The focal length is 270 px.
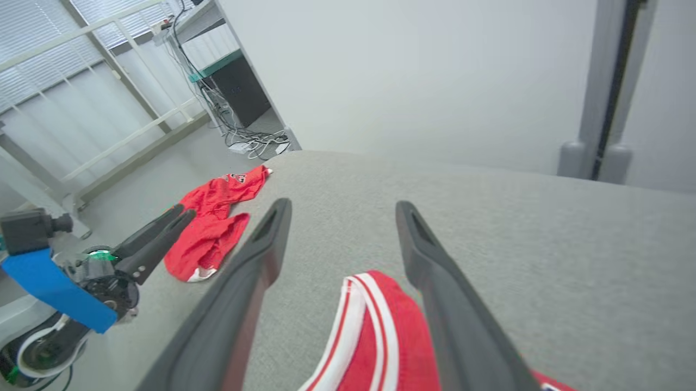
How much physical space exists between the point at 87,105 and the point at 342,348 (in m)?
3.76

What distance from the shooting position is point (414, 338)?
19.4 cm

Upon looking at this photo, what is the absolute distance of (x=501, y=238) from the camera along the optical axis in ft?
0.88

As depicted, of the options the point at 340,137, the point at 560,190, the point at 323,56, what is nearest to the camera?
the point at 560,190

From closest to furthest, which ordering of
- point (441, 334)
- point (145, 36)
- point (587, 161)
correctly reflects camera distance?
point (441, 334), point (587, 161), point (145, 36)

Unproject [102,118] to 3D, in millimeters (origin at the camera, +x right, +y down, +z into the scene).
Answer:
(-2622, -798, 2745)

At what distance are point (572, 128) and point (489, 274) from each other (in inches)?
17.42

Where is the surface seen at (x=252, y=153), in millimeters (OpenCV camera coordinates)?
(-755, -309, 2119)

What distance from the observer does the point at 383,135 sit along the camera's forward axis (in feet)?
2.74

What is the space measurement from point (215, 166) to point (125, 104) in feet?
5.49

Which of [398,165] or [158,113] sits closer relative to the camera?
[398,165]

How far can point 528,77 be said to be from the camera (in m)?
0.49

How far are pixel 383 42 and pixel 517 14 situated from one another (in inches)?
11.07

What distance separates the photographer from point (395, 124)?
771mm

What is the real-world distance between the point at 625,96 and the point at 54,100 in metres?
3.96

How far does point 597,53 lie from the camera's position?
406mm

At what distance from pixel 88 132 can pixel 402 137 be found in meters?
3.51

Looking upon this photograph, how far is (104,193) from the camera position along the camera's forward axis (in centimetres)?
292.3

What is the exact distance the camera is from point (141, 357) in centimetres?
33.1

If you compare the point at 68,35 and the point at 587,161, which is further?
the point at 68,35

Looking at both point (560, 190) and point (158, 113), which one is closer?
point (560, 190)

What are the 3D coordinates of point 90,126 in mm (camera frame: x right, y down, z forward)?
(-2715, -695, 2699)

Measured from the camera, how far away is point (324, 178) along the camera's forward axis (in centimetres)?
49.2
